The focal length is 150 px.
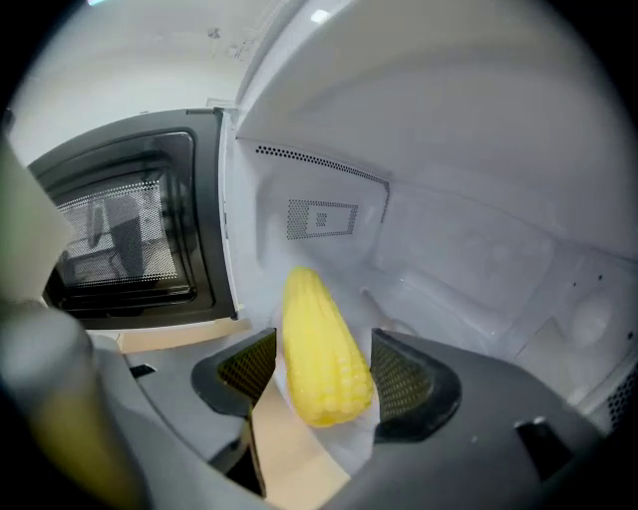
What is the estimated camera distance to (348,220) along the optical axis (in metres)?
0.247

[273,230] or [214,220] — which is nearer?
[214,220]

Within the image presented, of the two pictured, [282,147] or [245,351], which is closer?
[245,351]

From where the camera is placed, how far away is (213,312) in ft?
0.529

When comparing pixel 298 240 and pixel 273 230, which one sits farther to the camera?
pixel 298 240

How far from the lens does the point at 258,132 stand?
9.5 centimetres

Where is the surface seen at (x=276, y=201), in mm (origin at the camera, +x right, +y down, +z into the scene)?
(-44, -55, 148)

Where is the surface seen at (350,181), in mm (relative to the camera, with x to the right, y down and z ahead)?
(44, -104, 201)

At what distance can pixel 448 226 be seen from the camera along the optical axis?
0.206 metres

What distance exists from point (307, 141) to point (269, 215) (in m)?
0.083

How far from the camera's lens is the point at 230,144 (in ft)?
0.311

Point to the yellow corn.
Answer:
(309, 309)

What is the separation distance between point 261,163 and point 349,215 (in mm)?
164

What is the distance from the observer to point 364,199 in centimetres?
24.1

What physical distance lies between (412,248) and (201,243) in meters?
0.323

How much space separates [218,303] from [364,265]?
0.859 feet

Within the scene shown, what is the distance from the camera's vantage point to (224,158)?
100 mm

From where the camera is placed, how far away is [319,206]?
0.657 ft
